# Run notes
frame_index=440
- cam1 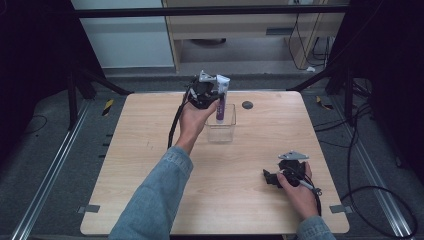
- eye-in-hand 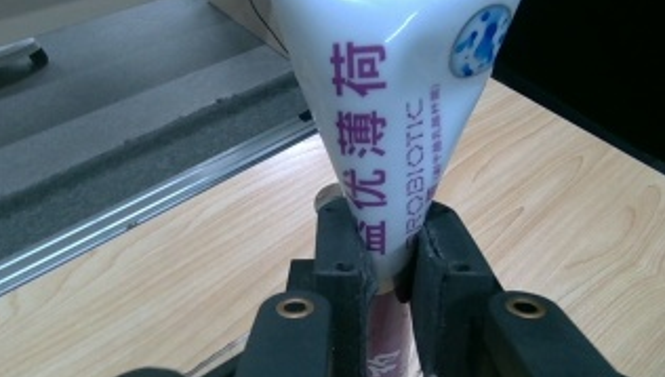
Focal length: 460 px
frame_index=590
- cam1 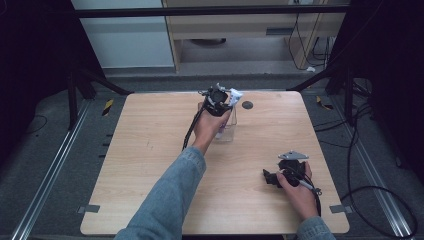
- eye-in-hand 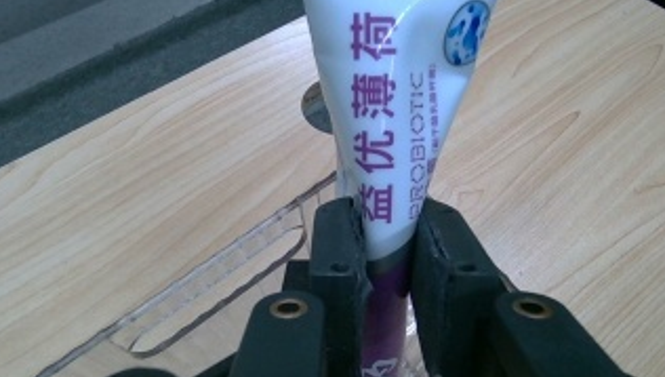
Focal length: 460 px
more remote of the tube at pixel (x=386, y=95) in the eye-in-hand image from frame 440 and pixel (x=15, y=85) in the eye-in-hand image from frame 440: pixel (x=15, y=85) in the eye-in-hand image from frame 440
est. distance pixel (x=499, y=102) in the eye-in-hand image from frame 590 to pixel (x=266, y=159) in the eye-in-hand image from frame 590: 15.2 centimetres
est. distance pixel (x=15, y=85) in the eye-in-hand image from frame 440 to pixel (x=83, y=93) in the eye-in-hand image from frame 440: 24.5 centimetres
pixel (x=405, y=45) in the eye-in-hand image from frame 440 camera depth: 6.2 centimetres
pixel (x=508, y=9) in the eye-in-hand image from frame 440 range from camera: 6.6 centimetres
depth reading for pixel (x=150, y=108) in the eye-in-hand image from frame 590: 29.1 centimetres
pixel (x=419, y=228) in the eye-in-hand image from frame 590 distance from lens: 9.2 centimetres
